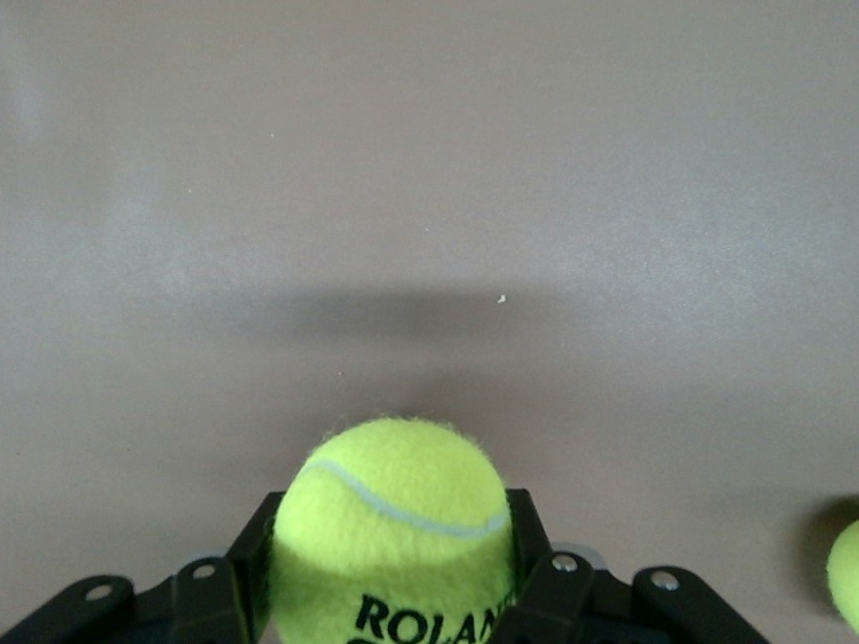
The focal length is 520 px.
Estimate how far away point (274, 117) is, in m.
0.316
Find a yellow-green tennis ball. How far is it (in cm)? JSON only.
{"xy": [392, 540], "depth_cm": 11.2}
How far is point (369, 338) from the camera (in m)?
0.311
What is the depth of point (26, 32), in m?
0.351
